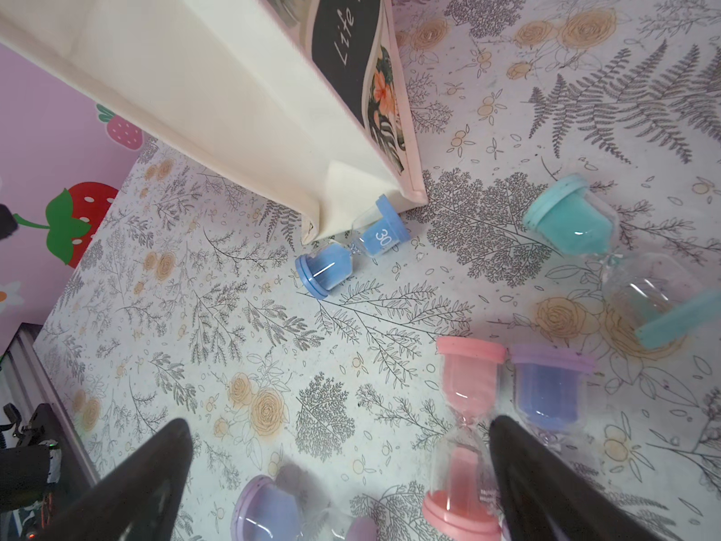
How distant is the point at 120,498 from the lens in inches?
2.51

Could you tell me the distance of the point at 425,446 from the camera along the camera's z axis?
22.8cm

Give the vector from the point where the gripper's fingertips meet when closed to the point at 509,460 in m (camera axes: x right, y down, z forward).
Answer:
(0.048, 0.001, -0.006)

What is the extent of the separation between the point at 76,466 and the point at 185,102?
44.2cm

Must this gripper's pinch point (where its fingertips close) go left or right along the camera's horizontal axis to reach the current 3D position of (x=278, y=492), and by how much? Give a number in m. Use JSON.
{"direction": "left", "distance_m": 0.058}

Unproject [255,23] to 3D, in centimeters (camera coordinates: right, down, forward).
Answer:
(-5.2, -11.2, 14.2)

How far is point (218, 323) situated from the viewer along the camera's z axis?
0.34m

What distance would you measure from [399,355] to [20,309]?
721 mm

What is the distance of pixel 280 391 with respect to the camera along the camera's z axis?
28.5 cm

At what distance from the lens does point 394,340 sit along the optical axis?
25.9 cm

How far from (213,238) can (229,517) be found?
0.29 metres

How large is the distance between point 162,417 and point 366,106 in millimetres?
370

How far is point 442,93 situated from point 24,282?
2.483 feet

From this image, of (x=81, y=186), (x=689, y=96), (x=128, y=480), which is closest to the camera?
(x=128, y=480)

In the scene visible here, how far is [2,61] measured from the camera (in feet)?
1.37

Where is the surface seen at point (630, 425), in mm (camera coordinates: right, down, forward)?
(157, 85, 192)

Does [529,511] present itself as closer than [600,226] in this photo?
Yes

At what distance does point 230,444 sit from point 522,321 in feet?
0.91

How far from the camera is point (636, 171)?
23.1 cm

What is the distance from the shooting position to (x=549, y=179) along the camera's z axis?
252mm

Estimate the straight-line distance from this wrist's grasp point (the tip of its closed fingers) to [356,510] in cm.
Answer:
18.1

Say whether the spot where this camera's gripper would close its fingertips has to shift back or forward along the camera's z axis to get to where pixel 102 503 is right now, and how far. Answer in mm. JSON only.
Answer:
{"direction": "back", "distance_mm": 35}

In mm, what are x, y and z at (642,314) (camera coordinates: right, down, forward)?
(156, 23, 182)

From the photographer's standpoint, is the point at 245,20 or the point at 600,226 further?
the point at 600,226

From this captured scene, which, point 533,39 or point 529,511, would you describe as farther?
point 533,39

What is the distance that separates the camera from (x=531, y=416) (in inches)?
7.41

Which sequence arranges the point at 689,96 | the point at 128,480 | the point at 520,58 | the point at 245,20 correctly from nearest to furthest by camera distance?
the point at 128,480, the point at 245,20, the point at 689,96, the point at 520,58
